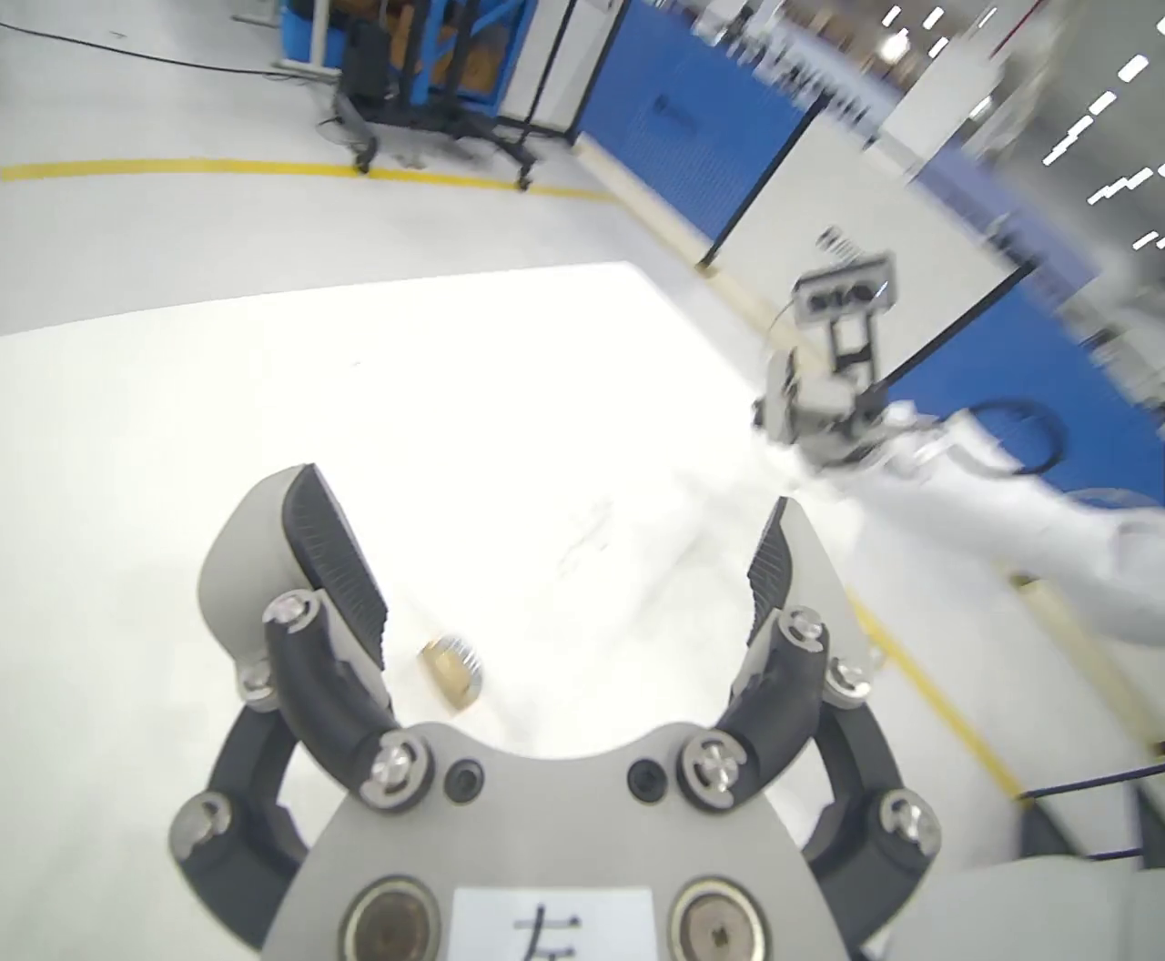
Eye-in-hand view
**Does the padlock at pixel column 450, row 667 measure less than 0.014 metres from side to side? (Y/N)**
N

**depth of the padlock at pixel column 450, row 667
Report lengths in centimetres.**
26.8 centimetres

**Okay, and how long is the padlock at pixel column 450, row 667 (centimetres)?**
4.6 centimetres

